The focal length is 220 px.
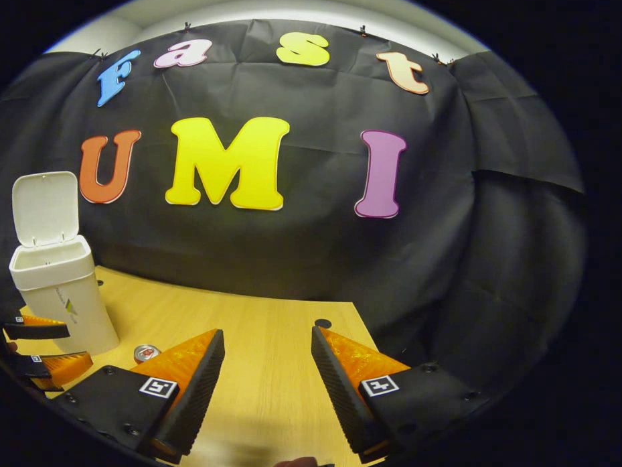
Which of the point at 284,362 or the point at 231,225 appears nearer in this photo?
the point at 284,362

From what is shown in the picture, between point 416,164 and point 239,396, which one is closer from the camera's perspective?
point 239,396

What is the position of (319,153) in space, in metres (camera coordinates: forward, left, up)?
(0.553, -0.032, 0.248)

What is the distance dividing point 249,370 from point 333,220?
0.485m

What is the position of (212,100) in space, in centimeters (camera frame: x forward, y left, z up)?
(48.1, 26.8, 46.3)

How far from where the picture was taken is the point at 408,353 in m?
0.738

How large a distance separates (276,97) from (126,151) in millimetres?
518

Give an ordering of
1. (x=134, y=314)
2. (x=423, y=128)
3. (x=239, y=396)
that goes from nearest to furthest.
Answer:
1. (x=239, y=396)
2. (x=134, y=314)
3. (x=423, y=128)

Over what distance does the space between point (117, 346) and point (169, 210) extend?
466 mm

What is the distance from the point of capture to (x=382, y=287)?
70.3cm

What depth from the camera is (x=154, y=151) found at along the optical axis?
478mm

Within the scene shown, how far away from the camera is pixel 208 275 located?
62.1cm

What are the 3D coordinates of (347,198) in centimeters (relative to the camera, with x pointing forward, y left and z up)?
(59.0, -10.5, 10.9)

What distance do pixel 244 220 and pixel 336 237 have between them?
267mm

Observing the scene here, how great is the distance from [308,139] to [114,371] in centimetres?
62.6

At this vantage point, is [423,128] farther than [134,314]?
Yes

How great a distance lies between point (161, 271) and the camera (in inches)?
23.35

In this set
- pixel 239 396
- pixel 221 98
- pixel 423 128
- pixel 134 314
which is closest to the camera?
pixel 239 396

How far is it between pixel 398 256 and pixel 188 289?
0.727 meters

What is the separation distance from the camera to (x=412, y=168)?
1.968 ft

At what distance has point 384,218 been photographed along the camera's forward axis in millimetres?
625

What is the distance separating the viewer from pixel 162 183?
50.6 cm

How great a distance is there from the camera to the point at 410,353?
2.381 feet
